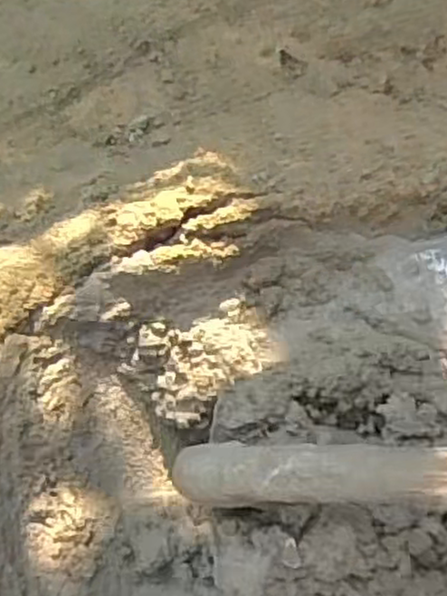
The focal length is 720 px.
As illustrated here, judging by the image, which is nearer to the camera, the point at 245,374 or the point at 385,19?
the point at 245,374

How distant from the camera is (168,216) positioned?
85.6 cm

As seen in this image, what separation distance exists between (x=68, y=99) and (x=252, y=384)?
27.93 inches

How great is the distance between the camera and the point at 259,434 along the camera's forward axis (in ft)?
2.171

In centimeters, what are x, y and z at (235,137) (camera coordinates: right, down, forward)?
(1.7, -22.7, 101.8)

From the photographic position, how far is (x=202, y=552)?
32.56 inches

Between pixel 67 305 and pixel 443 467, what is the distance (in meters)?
0.484

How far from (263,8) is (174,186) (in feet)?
1.561

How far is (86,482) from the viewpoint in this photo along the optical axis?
852 mm

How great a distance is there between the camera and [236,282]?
891 mm

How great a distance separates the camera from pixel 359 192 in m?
0.849

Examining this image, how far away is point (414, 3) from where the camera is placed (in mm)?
1121

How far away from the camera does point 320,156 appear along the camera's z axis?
0.911 meters

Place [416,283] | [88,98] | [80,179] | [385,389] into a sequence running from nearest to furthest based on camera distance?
[385,389], [416,283], [80,179], [88,98]

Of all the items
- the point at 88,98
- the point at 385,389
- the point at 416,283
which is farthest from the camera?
the point at 88,98

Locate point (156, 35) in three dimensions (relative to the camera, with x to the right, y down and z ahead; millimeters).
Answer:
(-114, -442, 1205)

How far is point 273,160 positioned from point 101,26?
0.499m

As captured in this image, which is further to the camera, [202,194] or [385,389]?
[202,194]

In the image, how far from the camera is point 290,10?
1.174m

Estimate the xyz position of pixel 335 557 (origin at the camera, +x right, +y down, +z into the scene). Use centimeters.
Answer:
(9.1, 21.3, 60.2)

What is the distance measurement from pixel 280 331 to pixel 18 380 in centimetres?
31.1

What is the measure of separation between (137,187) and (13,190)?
0.280 meters
